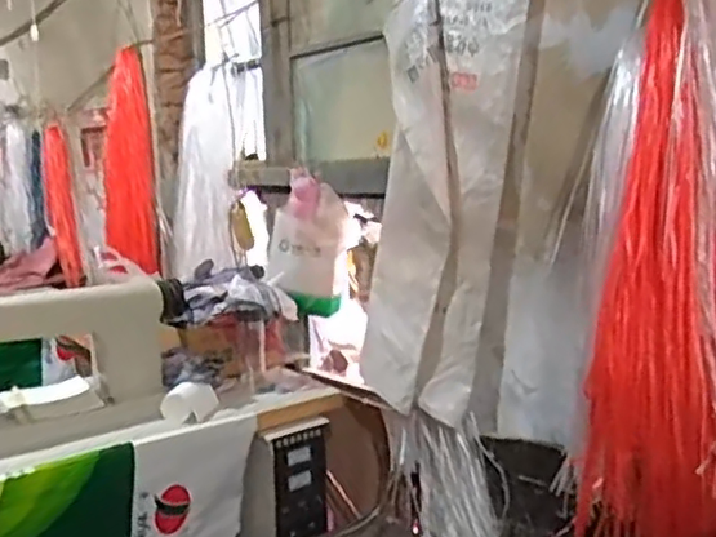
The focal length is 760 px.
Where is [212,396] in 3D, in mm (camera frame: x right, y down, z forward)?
(-308, 272, 1647)

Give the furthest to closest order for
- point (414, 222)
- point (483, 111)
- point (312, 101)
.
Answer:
point (312, 101) → point (414, 222) → point (483, 111)

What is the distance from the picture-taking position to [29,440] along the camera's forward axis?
1454mm

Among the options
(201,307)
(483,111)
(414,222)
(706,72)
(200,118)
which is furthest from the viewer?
(200,118)

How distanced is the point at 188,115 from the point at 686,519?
189.6cm

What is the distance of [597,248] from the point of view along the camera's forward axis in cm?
112.8

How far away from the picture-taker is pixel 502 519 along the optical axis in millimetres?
1465

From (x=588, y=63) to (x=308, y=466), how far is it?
3.294 ft

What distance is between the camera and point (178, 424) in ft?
5.080

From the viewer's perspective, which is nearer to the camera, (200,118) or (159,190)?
(200,118)

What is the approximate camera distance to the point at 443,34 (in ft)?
4.845

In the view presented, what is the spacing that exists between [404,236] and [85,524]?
819mm

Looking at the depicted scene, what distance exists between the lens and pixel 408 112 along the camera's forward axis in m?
1.534

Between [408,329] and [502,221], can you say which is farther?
[408,329]

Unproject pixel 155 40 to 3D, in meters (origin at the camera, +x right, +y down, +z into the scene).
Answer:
(-0.661, -0.748, 2.516)

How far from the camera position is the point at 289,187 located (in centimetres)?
204.5

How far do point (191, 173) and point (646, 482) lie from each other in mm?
1731

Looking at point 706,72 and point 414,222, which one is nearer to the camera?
point 706,72

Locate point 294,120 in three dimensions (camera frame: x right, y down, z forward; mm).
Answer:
(-175, -413, 2120)

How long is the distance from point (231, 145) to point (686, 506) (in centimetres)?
162.2

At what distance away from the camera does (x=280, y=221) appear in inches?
79.85

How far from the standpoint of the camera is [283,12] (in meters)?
2.086

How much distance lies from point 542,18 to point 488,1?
124 mm
